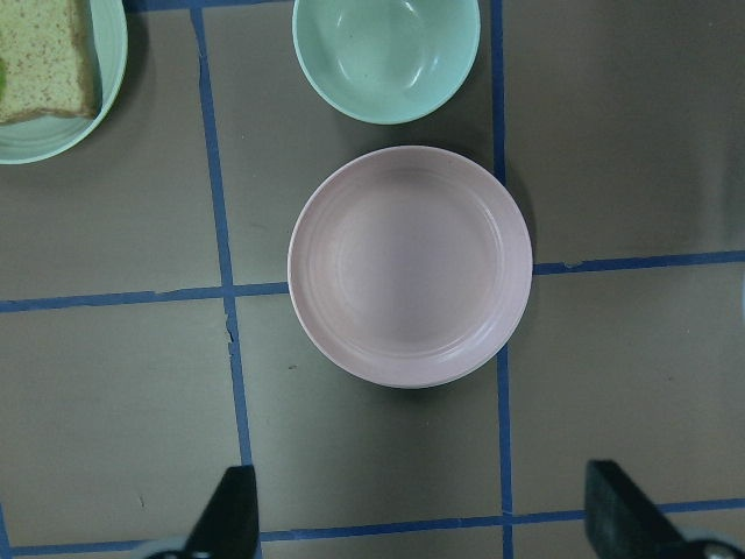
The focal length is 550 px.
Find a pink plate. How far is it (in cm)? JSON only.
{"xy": [410, 261], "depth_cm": 46.7}
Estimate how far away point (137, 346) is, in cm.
48.5
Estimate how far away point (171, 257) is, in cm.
47.2
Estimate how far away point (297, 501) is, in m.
0.524
